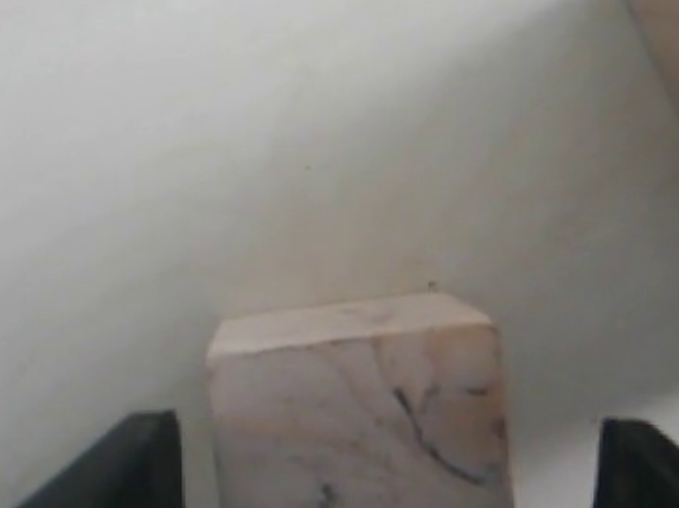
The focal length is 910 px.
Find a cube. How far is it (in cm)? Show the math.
Pixel: (362, 449)
Opposite edges: (218, 478), (505, 443)
Apparent size = √((505 - 218)² + (478 - 443)²) = 289 px
Actual size ≈ 3.9 cm
Depth = focal length × actual size / apparent size = 910 × 3.9 / 289 = 12.3 cm
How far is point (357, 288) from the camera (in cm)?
16.2
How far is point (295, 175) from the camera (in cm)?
16.0
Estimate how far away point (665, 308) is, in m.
0.17
